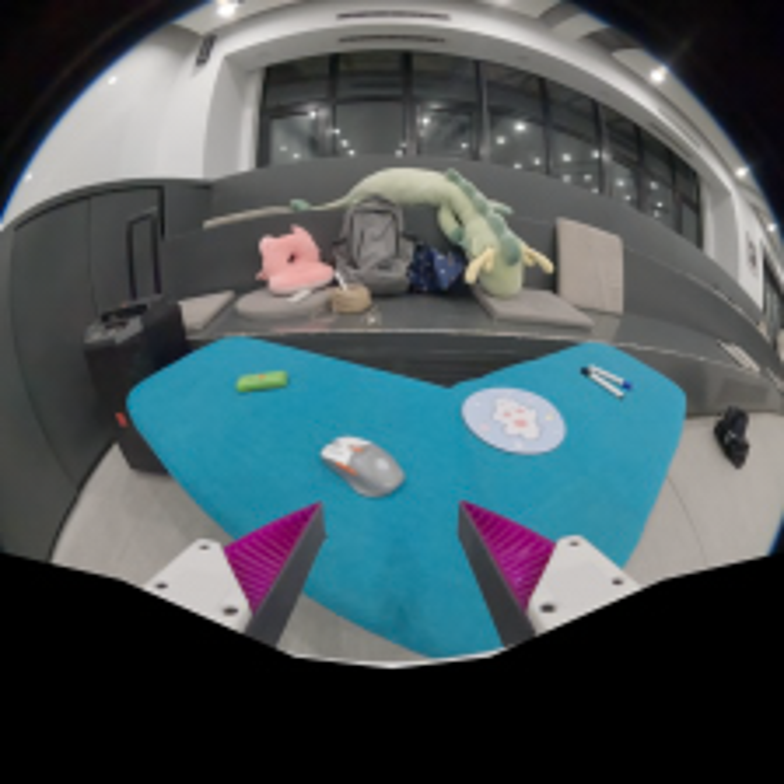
Which way, closer to the camera or farther from it, must the small light grey mouse be carried to arrive at the pink plush at [288, 264]?
Answer: farther
Would a person carrying the green plush at [470, 218] over to the pink plush at [288, 264] have to move it toward the right or the left side of the photo?
Answer: left
The pink plush at [288, 264] remains still. In the picture, must the small light grey mouse travel down or up to get to it?
Answer: up
Would a 11 cm gap between the fingers be wide enough for the small light grey mouse? Return a boolean.
Answer: True
compared to the small light grey mouse, is the grey bag at [372, 250] farther from or closer to the camera?
Answer: farther
The small light grey mouse doesn't move. Which direction in the frame, up or down, does the grey bag at [372, 250] have to travel to reach it?
Answer: down
depth check: moving the small light grey mouse to the green plush at [470, 218], does it go closer to the camera or farther from it?
Answer: farther
